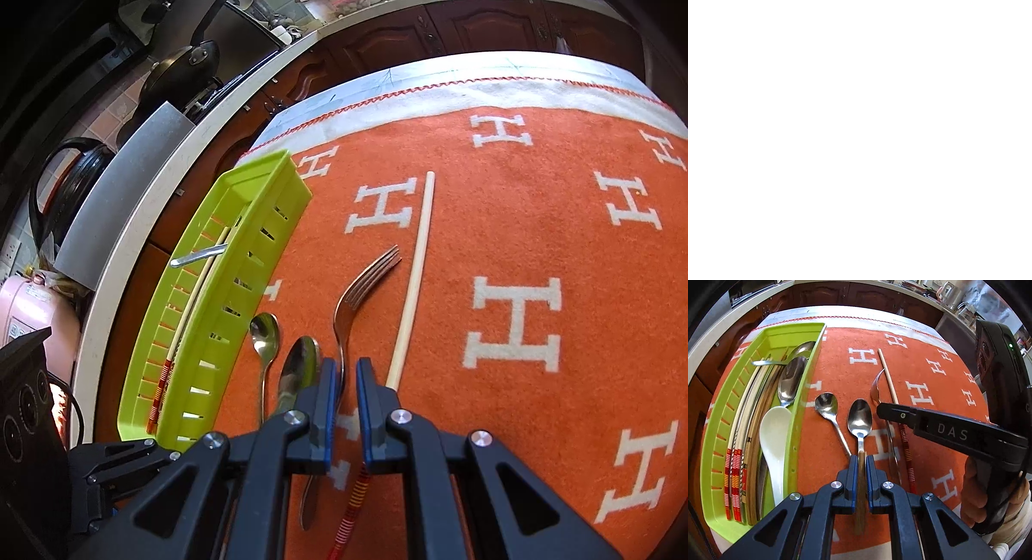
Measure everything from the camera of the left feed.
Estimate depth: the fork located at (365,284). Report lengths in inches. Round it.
6
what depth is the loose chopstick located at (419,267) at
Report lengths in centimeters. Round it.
14
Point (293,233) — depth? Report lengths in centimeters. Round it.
20
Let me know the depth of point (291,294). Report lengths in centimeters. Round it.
18
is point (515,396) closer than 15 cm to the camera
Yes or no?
Yes
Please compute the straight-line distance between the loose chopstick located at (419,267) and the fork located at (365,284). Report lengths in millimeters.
30
